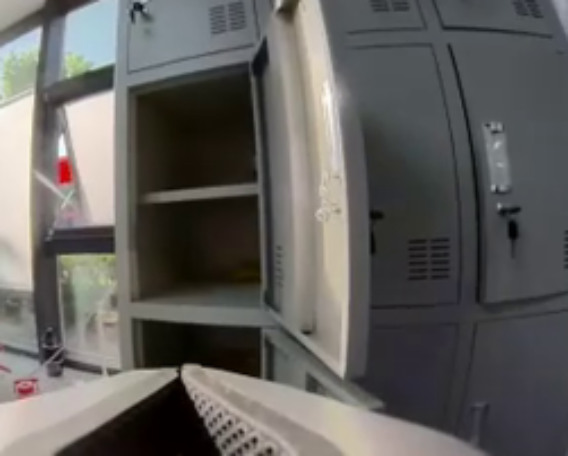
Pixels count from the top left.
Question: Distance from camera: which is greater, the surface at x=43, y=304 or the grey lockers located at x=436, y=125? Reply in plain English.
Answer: the surface at x=43, y=304

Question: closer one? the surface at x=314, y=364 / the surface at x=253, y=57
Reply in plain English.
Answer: That's the surface at x=314, y=364.

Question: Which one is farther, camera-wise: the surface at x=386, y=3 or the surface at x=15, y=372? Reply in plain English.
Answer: It would be the surface at x=15, y=372.

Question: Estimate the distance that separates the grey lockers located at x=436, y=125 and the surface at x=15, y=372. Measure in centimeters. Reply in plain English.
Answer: The distance is about 169.0 centimetres.

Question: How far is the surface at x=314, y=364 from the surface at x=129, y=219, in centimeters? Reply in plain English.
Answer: The distance is about 38.8 centimetres.

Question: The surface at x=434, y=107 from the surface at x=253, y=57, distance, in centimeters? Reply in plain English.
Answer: Roughly 30.3 centimetres.

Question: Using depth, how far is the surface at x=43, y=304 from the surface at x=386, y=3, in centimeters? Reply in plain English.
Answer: Around 174.3 centimetres.

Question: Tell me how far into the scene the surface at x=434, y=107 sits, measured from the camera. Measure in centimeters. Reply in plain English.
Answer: Depth: 48.2 centimetres.

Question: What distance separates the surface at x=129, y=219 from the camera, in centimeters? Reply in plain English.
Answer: Its depth is about 49.9 centimetres.

